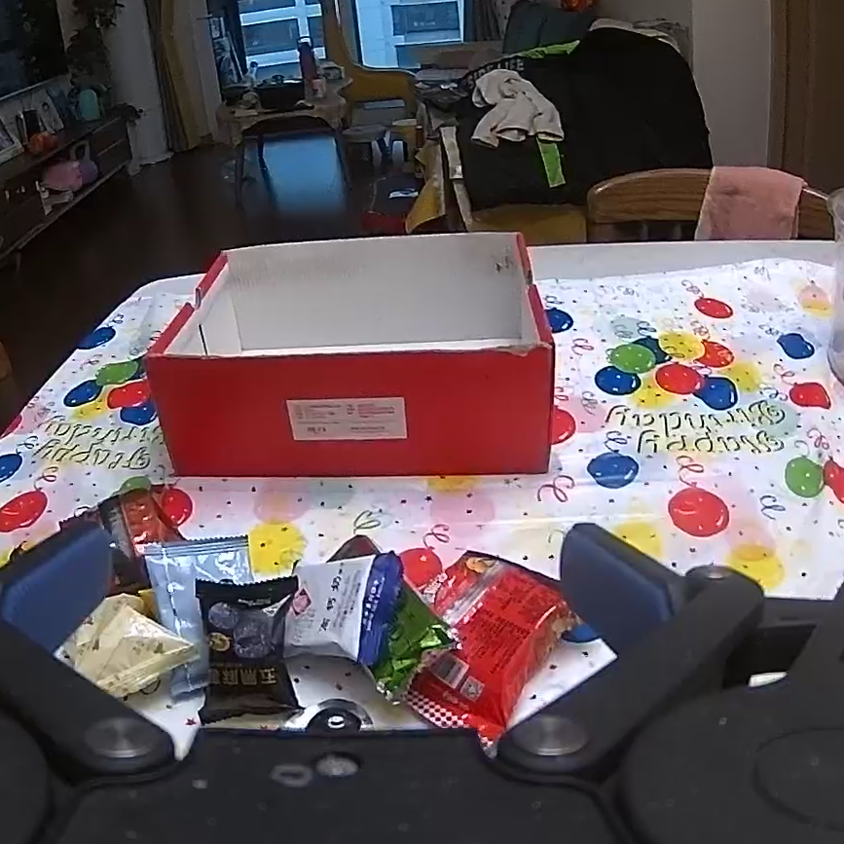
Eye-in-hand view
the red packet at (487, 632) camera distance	351 mm
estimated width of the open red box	275 mm
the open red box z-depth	494 mm
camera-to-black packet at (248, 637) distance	350 mm
